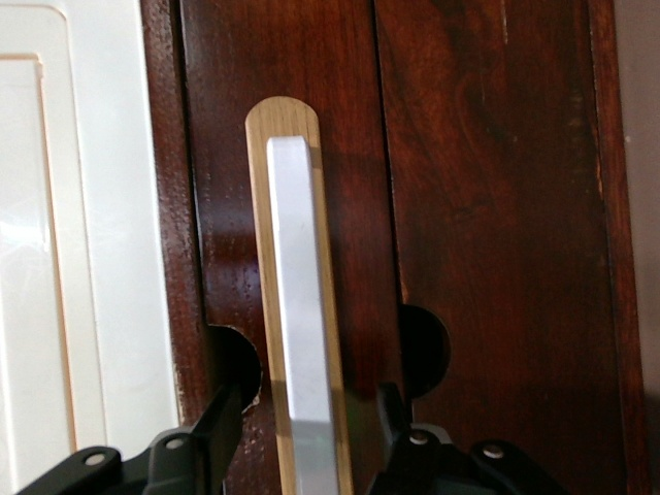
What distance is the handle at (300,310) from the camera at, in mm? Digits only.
135
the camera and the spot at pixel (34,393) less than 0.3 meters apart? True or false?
True.
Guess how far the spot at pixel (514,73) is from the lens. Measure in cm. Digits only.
17.1
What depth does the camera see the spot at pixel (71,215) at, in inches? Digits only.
6.2
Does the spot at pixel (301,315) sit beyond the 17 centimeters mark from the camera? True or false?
False.
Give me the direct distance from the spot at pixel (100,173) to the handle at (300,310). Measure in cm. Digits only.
9.8
